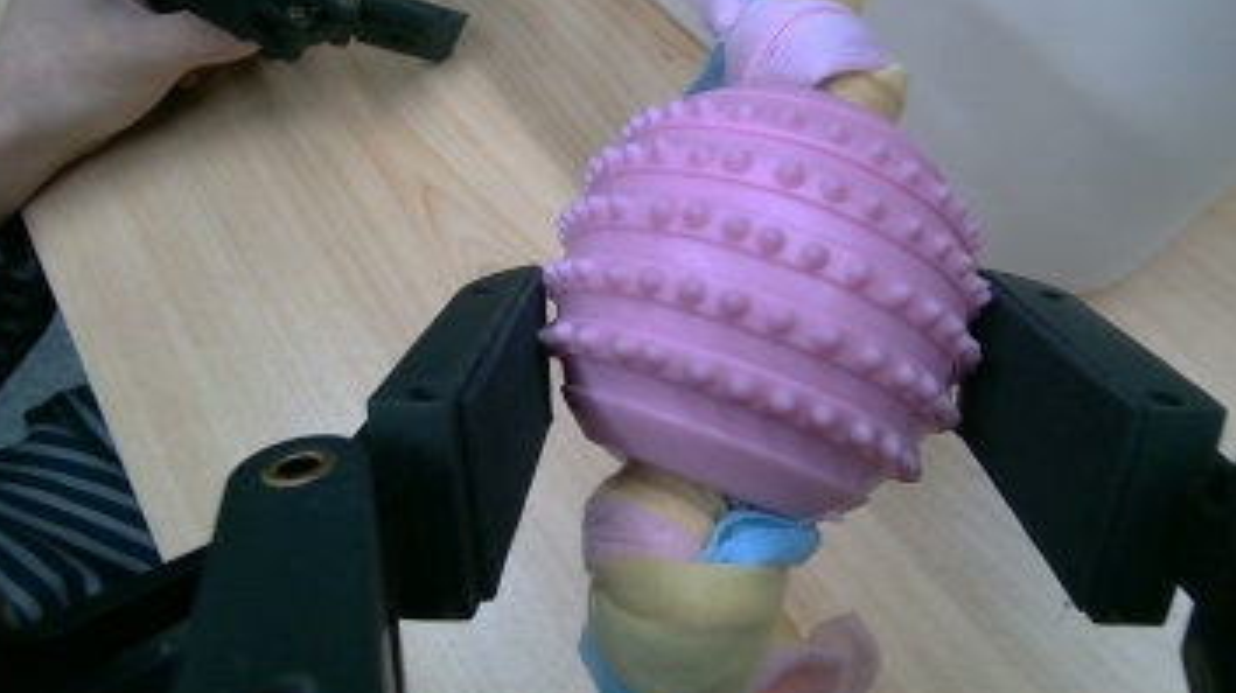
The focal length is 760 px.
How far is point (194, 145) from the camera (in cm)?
31.9
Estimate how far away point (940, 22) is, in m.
0.171
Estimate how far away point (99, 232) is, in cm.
30.5
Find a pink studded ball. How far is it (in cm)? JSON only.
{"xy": [772, 292], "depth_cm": 7.8}
